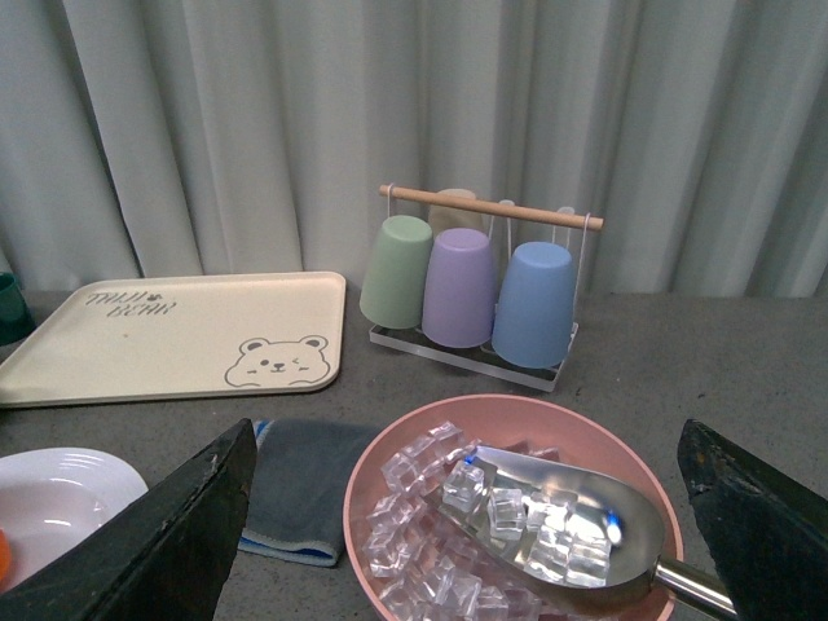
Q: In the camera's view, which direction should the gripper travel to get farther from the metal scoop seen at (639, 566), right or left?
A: Left
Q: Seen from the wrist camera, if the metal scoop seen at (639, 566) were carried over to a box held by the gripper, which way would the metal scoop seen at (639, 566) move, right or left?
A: Left
